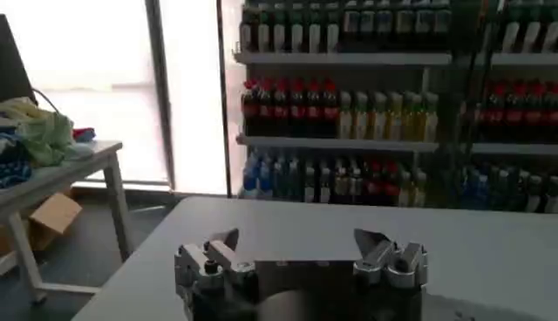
The spot at pixel (287, 39) is how far from the camera? (Unit: m) Tell me briefly.
It's roughly 1.22 metres from the lens.
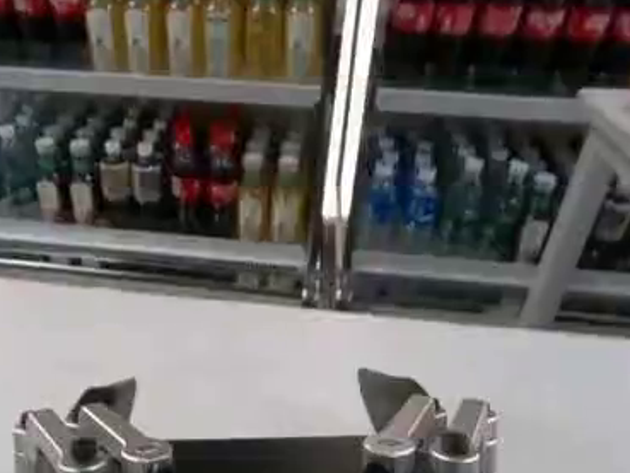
The spot at pixel (554, 338) is how far from the camera? (Unit: m) Tell me briefly.
It's roughly 0.37 metres from the lens.
